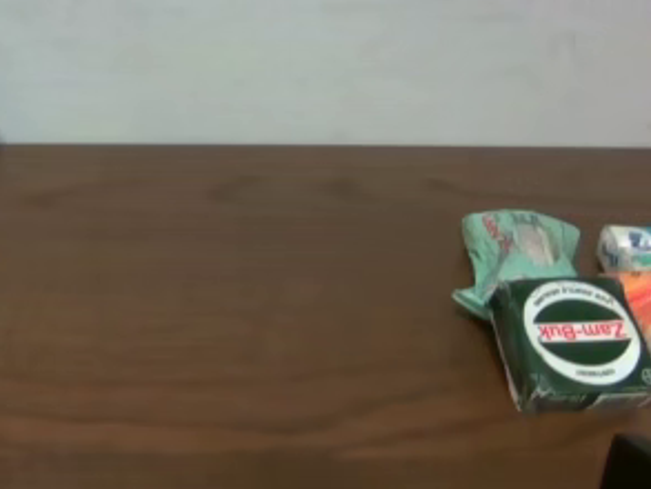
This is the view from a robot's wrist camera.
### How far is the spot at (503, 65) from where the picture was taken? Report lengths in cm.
60.7 cm

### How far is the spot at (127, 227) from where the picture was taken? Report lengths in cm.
48.0 cm

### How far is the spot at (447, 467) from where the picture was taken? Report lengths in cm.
32.7 cm

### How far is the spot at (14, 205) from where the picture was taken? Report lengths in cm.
49.3 cm

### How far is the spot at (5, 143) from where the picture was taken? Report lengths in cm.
58.1 cm

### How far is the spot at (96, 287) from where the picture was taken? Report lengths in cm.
41.7 cm

